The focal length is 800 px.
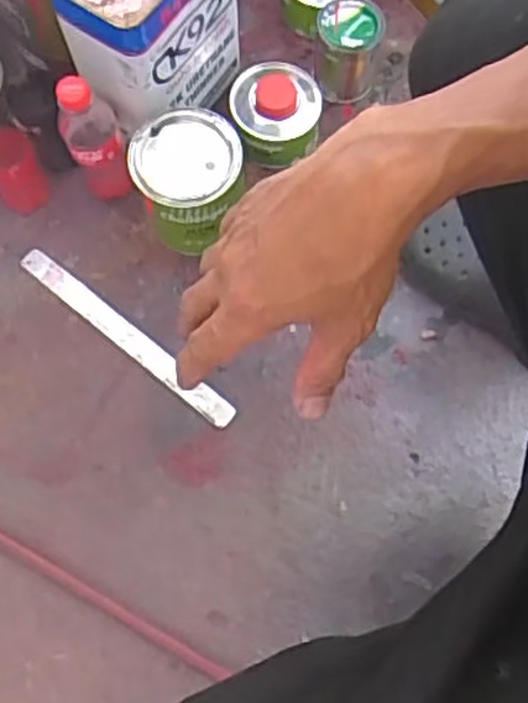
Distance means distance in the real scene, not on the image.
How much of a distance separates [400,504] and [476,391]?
147 mm

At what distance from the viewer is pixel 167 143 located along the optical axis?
0.785 m

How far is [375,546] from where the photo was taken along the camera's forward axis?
0.798 meters

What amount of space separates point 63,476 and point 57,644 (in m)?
0.152

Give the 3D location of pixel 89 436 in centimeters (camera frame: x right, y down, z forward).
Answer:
(-17.5, 8.4, 83.1)

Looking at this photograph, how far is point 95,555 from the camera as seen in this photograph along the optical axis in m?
0.798

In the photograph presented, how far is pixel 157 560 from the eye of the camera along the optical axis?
79.5 cm

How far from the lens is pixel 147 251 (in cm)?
88.5

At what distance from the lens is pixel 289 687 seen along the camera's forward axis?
546 mm

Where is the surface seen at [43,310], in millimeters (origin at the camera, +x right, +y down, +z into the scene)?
(-233, -45, 867)

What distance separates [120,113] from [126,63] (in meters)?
0.111

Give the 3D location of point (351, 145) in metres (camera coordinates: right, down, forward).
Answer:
(0.040, -0.094, 0.355)

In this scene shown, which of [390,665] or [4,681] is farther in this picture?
[4,681]

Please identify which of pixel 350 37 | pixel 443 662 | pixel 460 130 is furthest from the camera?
pixel 350 37

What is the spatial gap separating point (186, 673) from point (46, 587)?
0.509 ft

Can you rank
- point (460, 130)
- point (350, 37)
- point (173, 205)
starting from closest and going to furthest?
point (460, 130) → point (173, 205) → point (350, 37)

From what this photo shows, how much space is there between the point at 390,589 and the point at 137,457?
0.279m

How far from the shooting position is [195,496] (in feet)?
2.661

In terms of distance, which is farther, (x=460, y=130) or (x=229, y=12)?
(x=229, y=12)

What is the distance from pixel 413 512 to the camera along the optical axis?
2.647ft

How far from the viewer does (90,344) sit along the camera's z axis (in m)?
0.859

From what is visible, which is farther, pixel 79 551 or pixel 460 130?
pixel 79 551

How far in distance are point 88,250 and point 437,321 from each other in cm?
39.0
